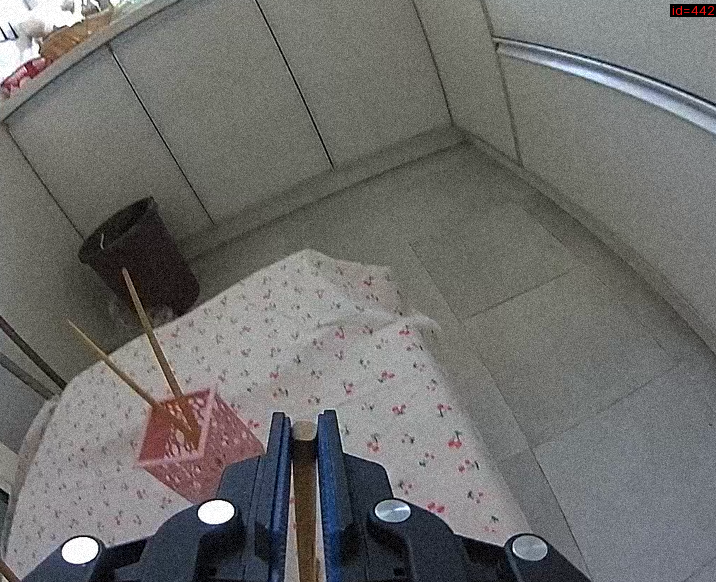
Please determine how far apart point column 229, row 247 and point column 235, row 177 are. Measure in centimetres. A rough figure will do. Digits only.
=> 23
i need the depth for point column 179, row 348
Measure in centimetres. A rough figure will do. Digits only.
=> 58
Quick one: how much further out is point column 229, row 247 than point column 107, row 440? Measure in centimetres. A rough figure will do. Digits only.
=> 86
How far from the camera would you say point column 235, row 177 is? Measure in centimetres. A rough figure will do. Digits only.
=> 123
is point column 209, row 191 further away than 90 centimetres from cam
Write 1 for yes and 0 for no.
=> 1
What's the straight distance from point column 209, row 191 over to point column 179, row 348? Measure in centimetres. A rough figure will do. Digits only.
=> 78
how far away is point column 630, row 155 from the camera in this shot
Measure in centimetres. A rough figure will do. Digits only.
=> 58
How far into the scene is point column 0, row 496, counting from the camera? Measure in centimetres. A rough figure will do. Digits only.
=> 45
